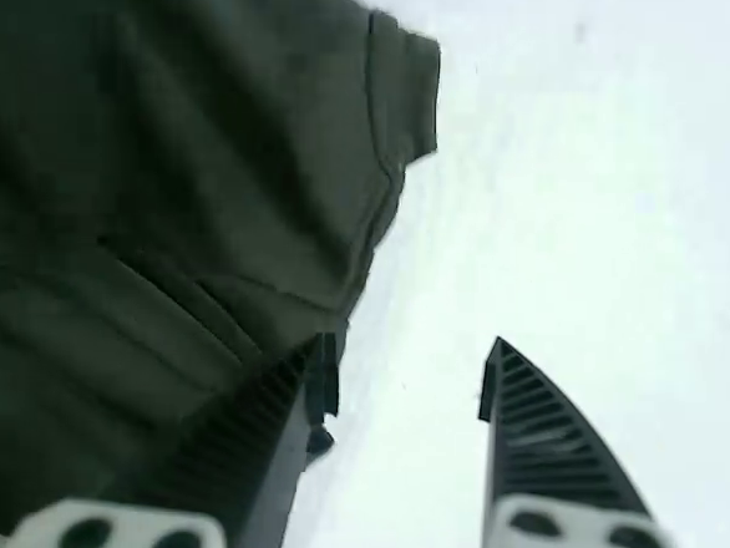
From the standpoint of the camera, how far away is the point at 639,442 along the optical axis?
26.2 cm

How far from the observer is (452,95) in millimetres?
224

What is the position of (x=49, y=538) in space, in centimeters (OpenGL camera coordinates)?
(-3.9, -3.3, -7.0)

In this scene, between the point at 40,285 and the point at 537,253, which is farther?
the point at 537,253

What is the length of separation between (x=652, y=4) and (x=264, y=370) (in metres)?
0.244

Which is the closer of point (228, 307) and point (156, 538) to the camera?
point (156, 538)

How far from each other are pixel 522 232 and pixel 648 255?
0.067 m

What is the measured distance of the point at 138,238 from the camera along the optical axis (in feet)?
0.647

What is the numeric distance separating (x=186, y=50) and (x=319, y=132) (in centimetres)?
5.1

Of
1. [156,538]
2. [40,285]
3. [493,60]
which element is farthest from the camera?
[493,60]

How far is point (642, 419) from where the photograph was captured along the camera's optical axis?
0.262 m

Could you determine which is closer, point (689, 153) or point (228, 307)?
point (228, 307)

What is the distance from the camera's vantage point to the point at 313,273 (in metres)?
0.208

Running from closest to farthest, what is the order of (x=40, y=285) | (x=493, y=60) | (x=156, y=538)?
(x=156, y=538), (x=40, y=285), (x=493, y=60)

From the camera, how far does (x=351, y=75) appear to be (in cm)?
20.5

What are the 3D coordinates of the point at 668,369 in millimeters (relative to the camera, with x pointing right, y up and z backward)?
(143, -45, -265)

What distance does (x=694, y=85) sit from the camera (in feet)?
0.853

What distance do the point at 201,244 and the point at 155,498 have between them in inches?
5.03

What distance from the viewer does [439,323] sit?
9.01 inches

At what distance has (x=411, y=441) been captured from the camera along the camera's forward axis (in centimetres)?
22.8

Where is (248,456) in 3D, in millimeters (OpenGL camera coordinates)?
(-19, -30, -92)

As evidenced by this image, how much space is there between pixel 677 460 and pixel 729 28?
0.208m

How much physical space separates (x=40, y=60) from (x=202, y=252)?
0.079 metres
